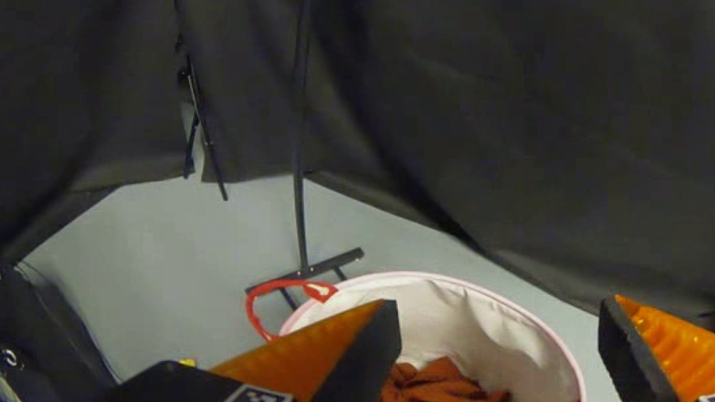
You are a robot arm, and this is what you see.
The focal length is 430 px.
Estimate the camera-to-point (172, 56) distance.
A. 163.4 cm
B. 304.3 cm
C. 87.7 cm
C
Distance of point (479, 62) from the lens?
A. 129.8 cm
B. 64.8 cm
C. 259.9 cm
B
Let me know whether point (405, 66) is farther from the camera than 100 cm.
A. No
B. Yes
A
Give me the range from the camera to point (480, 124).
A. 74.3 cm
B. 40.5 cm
A
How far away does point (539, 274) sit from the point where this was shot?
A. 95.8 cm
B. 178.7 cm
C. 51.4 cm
A
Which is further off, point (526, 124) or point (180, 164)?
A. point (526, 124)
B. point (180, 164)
B
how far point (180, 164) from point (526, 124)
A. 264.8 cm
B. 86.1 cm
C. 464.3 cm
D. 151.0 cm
B
